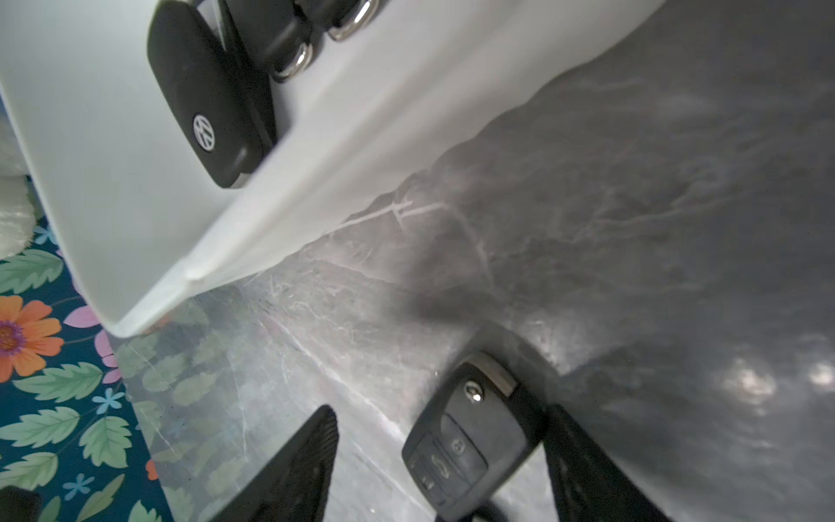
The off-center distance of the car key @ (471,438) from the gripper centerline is 1.2 centimeters to the right.
